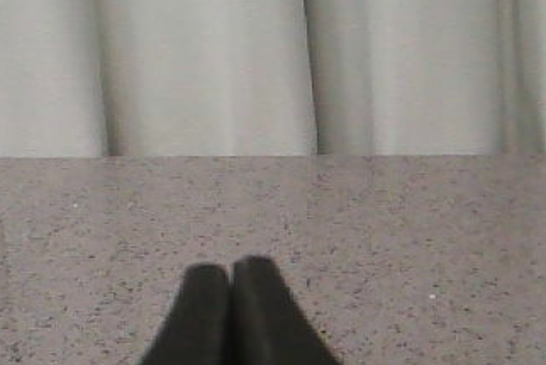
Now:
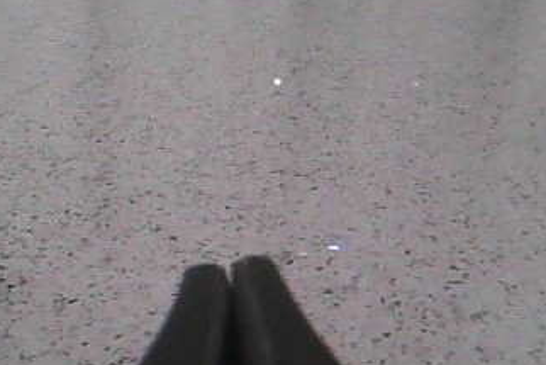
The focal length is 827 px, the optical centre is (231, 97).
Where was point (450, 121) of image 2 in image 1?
[468, 348]
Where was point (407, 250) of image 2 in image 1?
out of view
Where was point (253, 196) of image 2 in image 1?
out of view
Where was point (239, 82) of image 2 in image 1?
hidden
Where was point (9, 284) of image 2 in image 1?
out of view
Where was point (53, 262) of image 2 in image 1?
out of view
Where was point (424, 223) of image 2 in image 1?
out of view
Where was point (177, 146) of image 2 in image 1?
out of view
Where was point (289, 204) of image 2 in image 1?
out of view
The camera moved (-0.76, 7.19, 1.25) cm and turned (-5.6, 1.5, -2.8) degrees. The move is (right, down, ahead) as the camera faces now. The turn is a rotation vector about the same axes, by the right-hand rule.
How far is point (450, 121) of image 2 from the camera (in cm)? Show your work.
Same point in image 1: (468, 348)
Lens distortion: small
Corrected for the turn = (468, 348) rotated by (5.6, -1.5, 2.8) degrees = (429, 271)
Parallax in y = 271 - 121 = 150 px
Pixels from centre = 271 - 97 = 174 px
Depth = (focal length * move down - pixels from centre * move ahead) / parallax = (827 * 7.19 - 174 * 1.25) / 150 = (5946.13 - 217.5) / 150 = 5728.63 / 150 = 38.2 cm
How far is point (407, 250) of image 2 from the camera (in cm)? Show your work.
Same point in image 1: out of view, so can't triangulate
Estimated depth: about 29.2 cm
